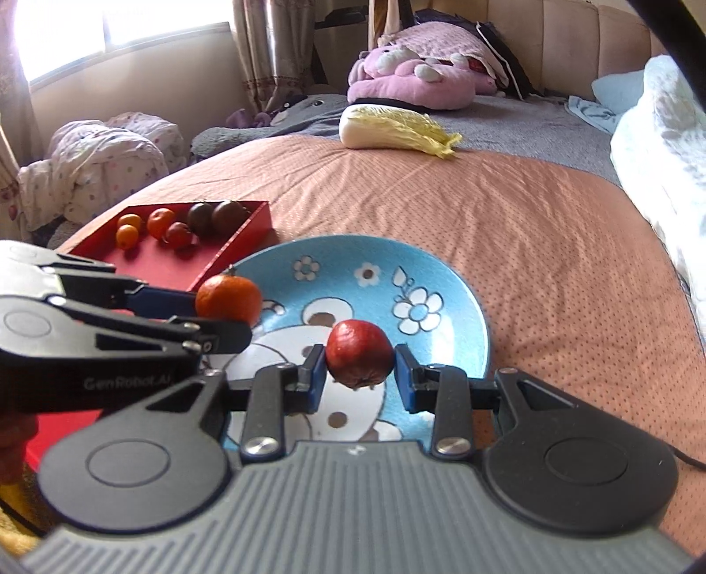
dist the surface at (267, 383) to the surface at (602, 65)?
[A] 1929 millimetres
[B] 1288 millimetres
A
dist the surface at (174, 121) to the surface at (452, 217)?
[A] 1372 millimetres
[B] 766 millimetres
A
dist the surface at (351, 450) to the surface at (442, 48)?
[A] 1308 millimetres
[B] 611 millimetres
A
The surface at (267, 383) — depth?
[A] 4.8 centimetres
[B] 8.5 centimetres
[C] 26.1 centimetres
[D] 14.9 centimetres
B
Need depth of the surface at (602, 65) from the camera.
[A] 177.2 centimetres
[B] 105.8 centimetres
B
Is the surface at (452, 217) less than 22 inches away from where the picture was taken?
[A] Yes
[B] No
A
